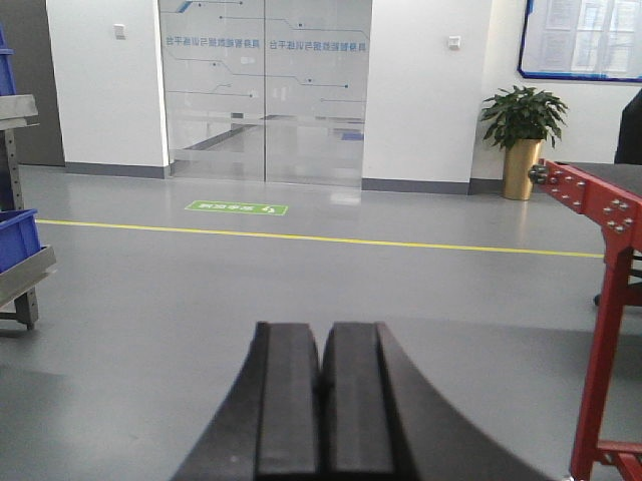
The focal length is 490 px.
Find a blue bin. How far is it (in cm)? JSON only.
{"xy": [18, 232], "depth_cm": 163.9}
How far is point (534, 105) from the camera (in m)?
3.890
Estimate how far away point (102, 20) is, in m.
4.207
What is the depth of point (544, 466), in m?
1.333
